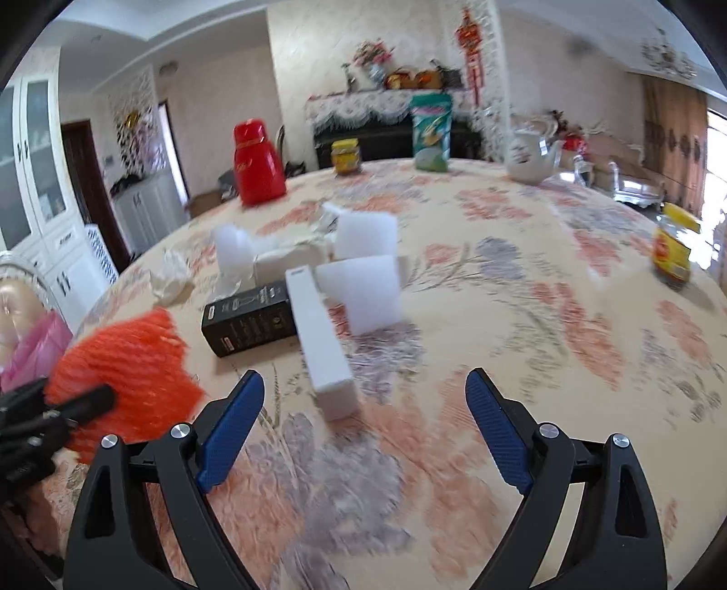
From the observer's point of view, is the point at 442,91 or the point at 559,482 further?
the point at 442,91

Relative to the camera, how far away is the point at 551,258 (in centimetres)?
30.8

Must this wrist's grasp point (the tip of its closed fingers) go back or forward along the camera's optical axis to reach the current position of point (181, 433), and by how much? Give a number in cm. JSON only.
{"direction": "back", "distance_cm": 6.3}

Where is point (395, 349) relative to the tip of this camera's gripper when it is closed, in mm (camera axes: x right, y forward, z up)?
(22, 96, -3)

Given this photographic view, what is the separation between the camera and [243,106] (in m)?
2.978

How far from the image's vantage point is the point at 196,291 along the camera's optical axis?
34.7 cm

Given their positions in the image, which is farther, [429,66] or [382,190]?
[429,66]

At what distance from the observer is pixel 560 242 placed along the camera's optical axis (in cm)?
34.1

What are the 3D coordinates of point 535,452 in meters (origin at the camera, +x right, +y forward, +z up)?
(0.050, 0.062, -0.045)

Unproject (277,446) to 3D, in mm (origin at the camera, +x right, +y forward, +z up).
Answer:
(-59, 162, -98)

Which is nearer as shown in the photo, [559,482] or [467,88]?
[559,482]

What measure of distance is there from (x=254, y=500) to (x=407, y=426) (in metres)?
0.111

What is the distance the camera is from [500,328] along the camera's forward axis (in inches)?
8.92

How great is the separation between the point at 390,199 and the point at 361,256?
315 mm

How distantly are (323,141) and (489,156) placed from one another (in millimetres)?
1506

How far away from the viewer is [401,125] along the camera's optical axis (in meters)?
2.165

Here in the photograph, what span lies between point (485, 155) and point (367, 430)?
2.756 meters

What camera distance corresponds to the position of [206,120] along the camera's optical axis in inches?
116.43

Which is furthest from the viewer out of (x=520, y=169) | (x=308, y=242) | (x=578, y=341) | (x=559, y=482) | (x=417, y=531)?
(x=520, y=169)

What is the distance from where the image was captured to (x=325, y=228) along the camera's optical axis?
0.384 metres

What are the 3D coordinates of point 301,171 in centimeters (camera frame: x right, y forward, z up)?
(-57.9, 229.1, 116.3)

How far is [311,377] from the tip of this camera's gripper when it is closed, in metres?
0.052

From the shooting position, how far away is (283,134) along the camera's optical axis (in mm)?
2346

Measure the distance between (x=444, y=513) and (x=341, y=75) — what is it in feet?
9.824

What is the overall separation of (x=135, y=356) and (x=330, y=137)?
2.426 m

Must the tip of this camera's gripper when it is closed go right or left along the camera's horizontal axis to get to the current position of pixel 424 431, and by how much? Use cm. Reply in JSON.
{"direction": "right", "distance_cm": 3.6}

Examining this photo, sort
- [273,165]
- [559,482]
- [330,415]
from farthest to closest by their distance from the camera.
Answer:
[273,165], [330,415], [559,482]
